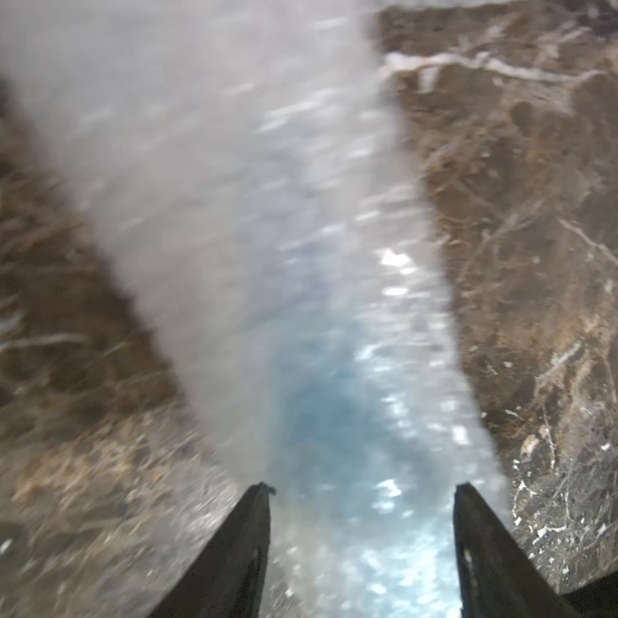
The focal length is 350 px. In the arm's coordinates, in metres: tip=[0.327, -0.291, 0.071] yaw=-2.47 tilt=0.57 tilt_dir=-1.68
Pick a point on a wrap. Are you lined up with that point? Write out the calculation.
Wrap: pixel (330, 406)
Spot straight below the gripper: (304, 425)
Offset right in the image ≈ 0.011 m
Offset up in the image ≈ 0.006 m
Image right, in the arm's axes = (cos(yaw), sin(yaw)) = (cos(-2.47), sin(-2.47)) = (-0.783, -0.622)
Image up, in the arm's axes = (-sin(yaw), cos(yaw)) = (0.622, -0.783)
Move = offset right * image right + offset up * image up = 0.011 * (-0.783, -0.622) + 0.006 * (0.622, -0.783) = (-0.005, -0.012) m
New position = tip + move = (0.327, -0.291) + (-0.005, -0.012) = (0.322, -0.303) m
Length of the move = sqrt((-0.005)^2 + (-0.012)^2) = 0.013 m
Lined up (within 0.02 m)? 0.013 < 0.02, so yes
